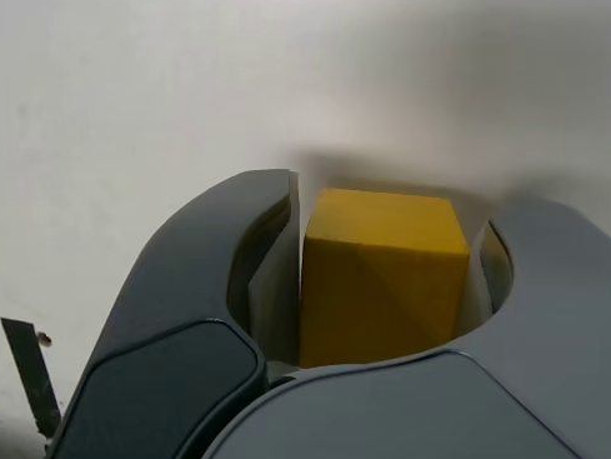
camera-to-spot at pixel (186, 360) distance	70 mm
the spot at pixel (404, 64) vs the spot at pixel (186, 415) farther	the spot at pixel (404, 64)
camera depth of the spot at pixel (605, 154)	152 mm
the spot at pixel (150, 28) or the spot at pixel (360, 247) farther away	the spot at pixel (150, 28)
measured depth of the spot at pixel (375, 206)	136 mm
